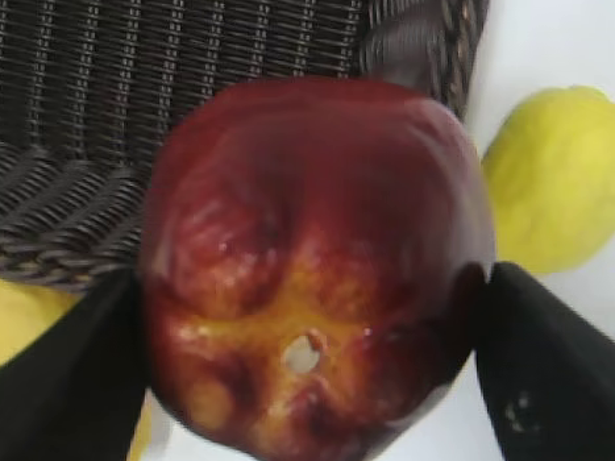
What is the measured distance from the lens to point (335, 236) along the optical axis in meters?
0.09

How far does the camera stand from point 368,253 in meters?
0.09

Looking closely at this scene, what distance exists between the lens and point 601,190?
23.7 centimetres

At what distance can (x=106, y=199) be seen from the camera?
27.1 cm

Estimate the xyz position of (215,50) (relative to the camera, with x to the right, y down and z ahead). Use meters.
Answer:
(-0.042, -0.082, 0.292)

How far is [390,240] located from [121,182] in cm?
22.1

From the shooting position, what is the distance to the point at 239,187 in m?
0.09

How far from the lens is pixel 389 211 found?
9.4 centimetres

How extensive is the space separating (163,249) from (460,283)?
0.05 meters

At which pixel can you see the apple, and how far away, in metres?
(314, 270), 0.091 metres

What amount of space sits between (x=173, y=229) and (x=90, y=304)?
2.0 cm

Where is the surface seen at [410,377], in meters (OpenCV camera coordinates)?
(0.015, 0.021, 0.096)

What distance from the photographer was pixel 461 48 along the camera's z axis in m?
0.20

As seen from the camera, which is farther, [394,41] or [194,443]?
[194,443]

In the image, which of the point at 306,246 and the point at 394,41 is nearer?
the point at 306,246

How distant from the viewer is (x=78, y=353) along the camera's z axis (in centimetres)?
9.0

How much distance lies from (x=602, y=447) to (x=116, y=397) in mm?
68
